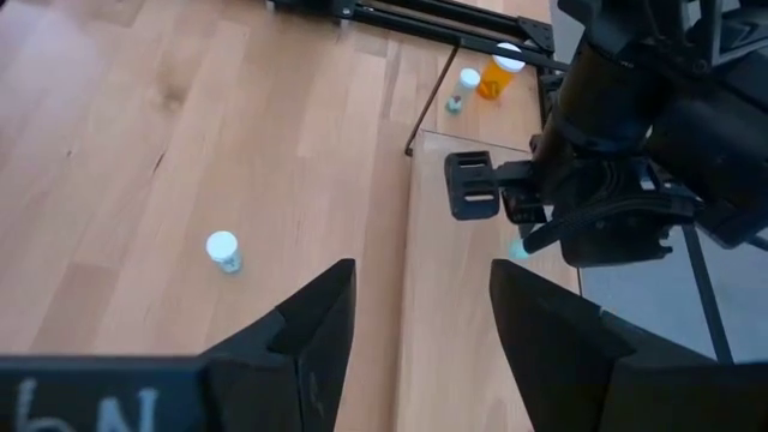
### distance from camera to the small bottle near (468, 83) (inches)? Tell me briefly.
It's about 19.5 in away.

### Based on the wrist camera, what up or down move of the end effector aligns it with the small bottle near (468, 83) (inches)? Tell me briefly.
That's 1.4 in up, gripper frame.

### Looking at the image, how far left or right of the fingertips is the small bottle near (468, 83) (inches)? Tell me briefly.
Something like 3.9 in right.

